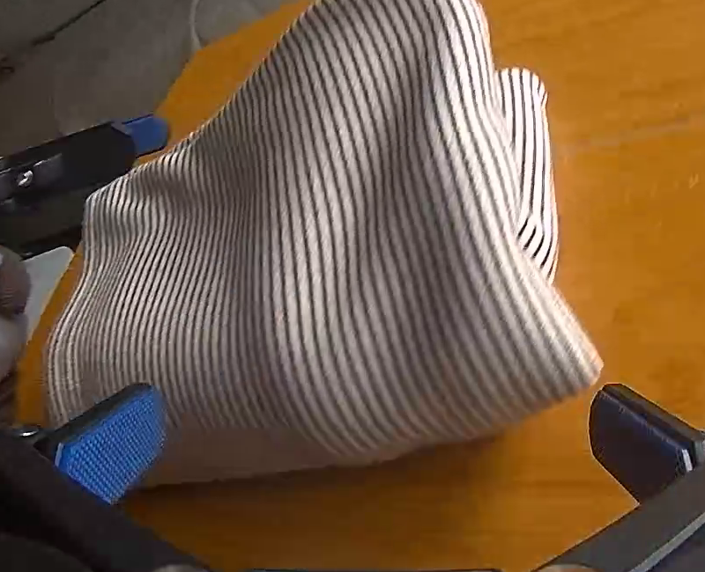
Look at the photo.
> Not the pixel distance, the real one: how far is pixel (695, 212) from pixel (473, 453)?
130 mm
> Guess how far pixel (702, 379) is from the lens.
190 mm
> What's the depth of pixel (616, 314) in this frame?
221 mm
